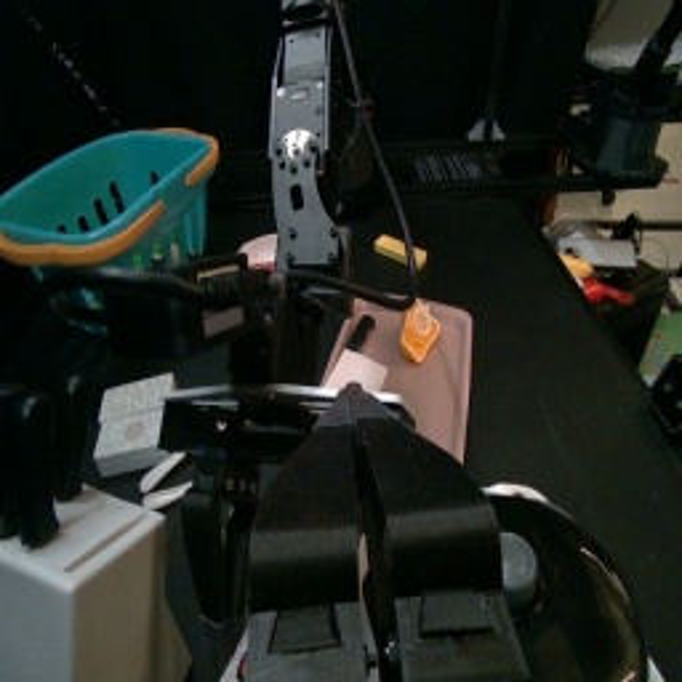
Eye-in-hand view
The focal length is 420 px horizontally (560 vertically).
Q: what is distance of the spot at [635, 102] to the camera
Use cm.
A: About 68.7cm
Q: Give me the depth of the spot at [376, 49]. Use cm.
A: About 81.1cm
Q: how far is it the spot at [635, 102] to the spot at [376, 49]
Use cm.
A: About 45.6cm
